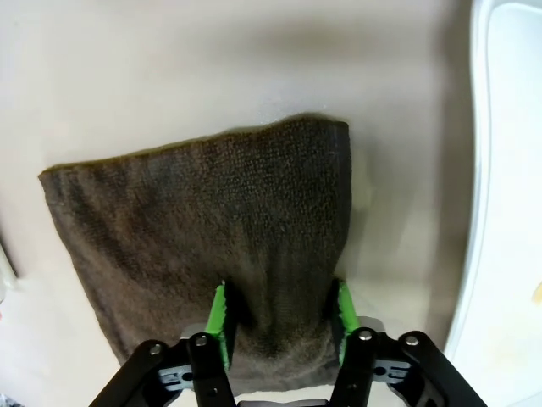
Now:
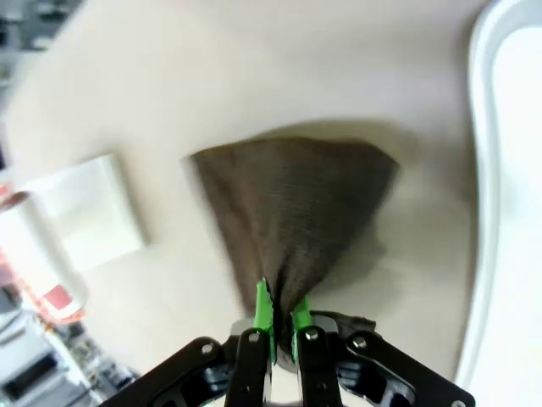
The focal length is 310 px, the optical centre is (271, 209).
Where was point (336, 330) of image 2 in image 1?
on the gripper
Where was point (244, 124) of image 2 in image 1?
[127, 103]
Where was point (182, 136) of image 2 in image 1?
[44, 128]
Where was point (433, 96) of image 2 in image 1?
[403, 61]
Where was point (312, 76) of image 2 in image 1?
[231, 29]
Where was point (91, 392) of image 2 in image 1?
out of view
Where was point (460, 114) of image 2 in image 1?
[436, 87]
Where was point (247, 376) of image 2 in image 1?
on the gripper
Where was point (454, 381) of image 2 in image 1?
hidden
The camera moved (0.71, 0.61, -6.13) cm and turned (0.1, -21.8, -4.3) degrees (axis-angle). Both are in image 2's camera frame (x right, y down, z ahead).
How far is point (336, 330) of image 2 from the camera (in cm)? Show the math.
In image 1: it moves with the camera, so can't triangulate
Depth ≈ 10.6 cm
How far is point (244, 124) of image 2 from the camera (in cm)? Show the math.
In image 1: (127, 103)
Lens distortion: too large to triangulate
Depth ≈ 19.9 cm
